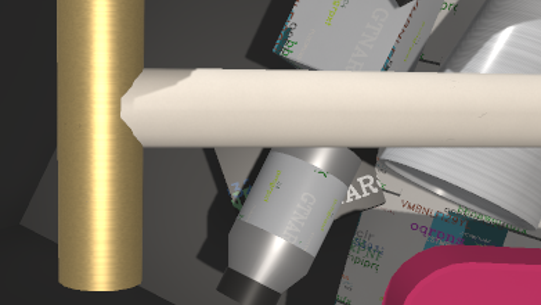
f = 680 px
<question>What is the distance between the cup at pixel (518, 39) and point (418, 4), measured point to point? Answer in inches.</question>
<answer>2.1 in</answer>
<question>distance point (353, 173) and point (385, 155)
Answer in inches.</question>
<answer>1.7 in</answer>
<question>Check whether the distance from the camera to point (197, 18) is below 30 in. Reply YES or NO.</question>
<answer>YES</answer>
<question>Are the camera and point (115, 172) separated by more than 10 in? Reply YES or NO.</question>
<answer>NO</answer>
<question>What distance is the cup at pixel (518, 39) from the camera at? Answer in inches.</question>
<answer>11.4 in</answer>
